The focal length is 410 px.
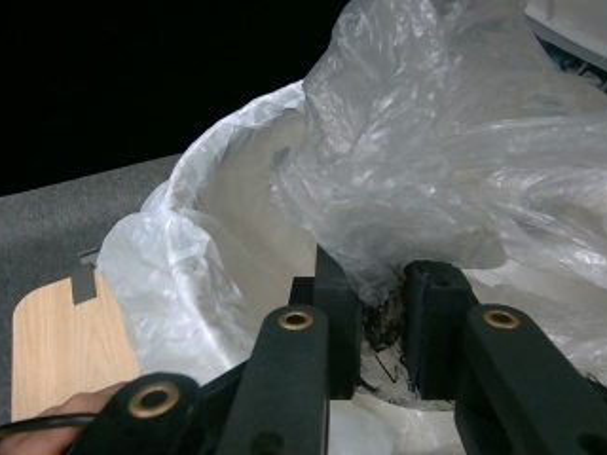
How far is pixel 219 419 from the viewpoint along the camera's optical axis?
0.070 m

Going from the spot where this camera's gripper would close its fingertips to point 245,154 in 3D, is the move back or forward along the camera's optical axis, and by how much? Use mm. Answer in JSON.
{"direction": "forward", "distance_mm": 91}

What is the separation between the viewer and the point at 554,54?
0.629 feet

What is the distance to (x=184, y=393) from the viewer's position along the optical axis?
66 millimetres

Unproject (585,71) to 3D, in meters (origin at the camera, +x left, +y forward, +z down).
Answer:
(-0.133, 0.183, -0.074)

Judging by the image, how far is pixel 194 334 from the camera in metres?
0.131

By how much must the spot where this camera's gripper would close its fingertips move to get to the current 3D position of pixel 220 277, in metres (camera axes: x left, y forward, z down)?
(0.047, 0.038, 0.011)

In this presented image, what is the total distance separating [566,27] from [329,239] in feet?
0.547

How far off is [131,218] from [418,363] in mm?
131

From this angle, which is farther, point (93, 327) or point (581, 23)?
point (93, 327)

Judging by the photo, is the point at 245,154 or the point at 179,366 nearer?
the point at 179,366

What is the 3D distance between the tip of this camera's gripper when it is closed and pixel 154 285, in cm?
8.5

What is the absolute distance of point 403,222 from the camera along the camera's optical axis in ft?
0.330

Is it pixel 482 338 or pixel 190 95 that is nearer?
pixel 482 338

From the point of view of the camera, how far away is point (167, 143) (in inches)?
49.43

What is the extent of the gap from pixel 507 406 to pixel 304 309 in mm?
39

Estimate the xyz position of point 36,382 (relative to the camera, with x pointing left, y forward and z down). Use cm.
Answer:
(23.0, 37.5, 13.4)

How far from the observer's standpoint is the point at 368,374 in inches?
4.12

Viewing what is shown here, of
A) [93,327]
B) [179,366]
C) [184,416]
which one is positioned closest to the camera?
[184,416]

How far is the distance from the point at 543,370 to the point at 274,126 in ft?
0.559

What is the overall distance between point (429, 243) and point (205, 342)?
0.230ft

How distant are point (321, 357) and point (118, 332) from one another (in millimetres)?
380

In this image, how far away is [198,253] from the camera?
148 mm

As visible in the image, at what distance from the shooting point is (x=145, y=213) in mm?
168

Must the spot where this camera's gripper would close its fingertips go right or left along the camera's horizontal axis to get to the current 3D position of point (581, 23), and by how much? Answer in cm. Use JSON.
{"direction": "right", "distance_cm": 10.4}

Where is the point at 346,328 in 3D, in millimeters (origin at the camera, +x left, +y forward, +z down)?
(-9, 84, 21)

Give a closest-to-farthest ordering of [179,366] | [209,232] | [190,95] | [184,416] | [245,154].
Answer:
[184,416] → [179,366] → [209,232] → [245,154] → [190,95]
